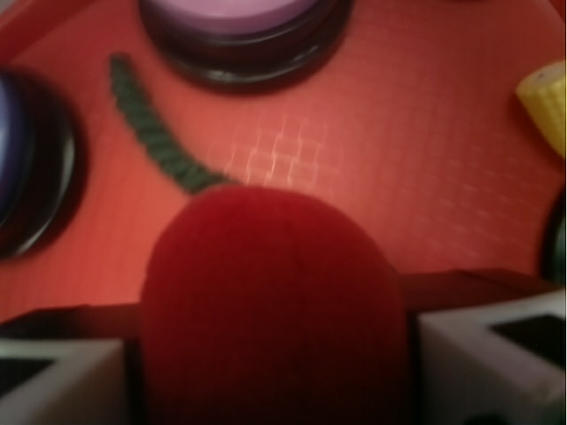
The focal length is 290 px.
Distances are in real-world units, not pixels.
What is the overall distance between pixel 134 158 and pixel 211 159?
1.41 inches

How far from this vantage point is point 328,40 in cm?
11.8

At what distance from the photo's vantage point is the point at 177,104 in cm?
12.8

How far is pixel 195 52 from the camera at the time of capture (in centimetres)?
11.3

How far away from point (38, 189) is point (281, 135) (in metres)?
0.102

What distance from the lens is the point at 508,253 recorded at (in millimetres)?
120

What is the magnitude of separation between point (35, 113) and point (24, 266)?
70 mm

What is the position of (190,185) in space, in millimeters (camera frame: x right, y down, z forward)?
(-32, -13, 121)

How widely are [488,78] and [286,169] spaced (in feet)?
0.342

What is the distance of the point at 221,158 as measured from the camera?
4.92 inches

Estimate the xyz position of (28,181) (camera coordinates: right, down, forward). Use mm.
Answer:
(-93, -13, 106)

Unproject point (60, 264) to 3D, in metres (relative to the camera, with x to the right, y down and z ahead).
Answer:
(-0.095, 0.022, 0.127)

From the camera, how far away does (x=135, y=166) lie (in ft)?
0.423

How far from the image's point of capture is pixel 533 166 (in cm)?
12.2

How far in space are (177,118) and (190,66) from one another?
0.073 feet

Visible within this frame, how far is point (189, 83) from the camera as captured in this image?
0.419ft

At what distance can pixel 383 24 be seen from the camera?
0.423 ft

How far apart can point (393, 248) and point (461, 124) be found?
64mm
